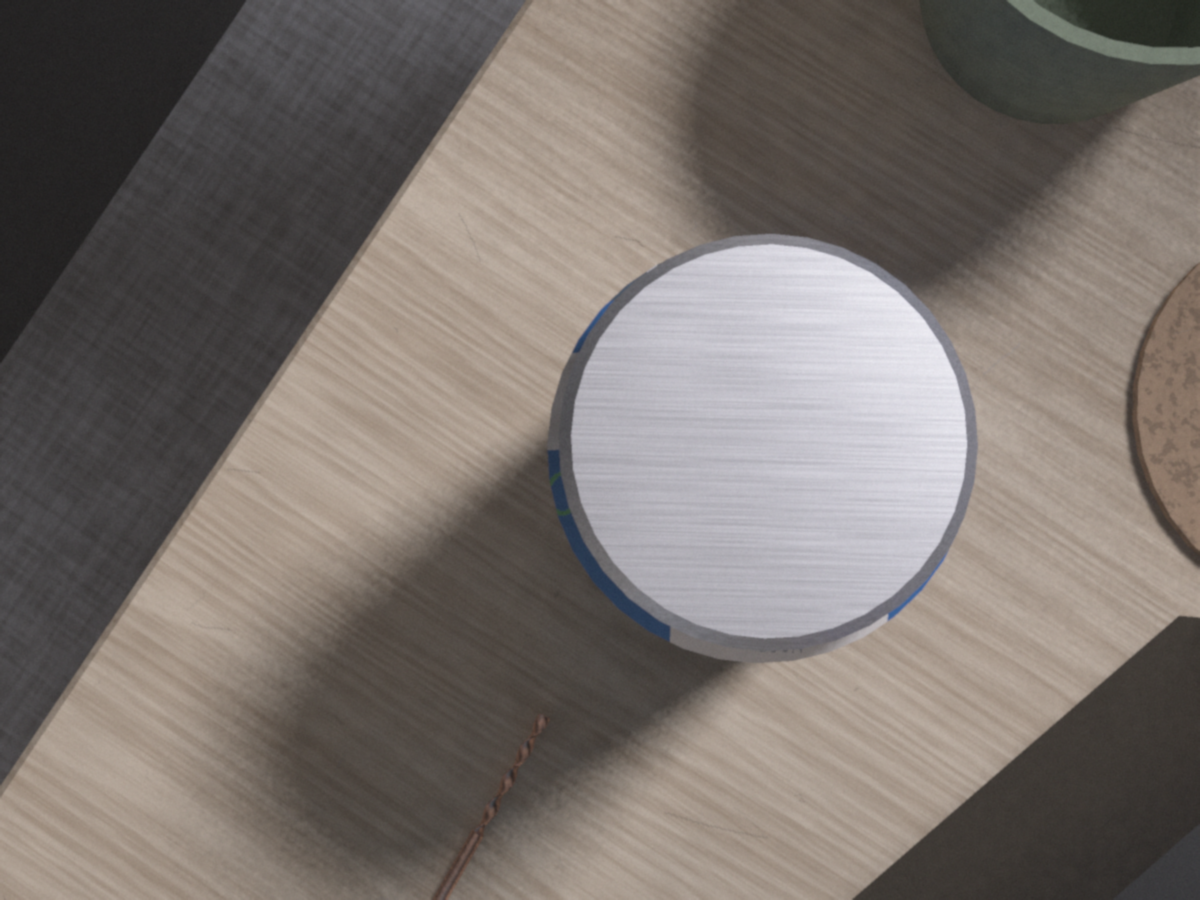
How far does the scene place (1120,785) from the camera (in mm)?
315

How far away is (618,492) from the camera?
0.849ft

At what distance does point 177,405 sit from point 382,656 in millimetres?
836

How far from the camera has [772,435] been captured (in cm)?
25.9

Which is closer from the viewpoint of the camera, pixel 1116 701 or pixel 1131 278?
pixel 1116 701

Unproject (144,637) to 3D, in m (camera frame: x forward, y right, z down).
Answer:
(0.396, -0.104, 0.043)

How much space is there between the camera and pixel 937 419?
258 mm

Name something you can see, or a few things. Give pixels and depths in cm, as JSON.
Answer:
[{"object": "jar", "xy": [762, 448], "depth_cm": 25.9}]

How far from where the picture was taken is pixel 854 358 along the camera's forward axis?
259mm

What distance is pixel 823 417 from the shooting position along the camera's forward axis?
259 millimetres

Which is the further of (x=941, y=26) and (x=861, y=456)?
(x=941, y=26)

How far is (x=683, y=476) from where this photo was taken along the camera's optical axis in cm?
25.9

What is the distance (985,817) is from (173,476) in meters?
0.906

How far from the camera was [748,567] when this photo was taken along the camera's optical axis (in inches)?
10.14

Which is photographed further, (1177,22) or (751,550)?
(1177,22)

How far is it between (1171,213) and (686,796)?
172mm

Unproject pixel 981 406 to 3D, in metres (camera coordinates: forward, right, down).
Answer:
(0.394, 0.087, -0.010)

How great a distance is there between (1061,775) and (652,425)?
0.141 metres
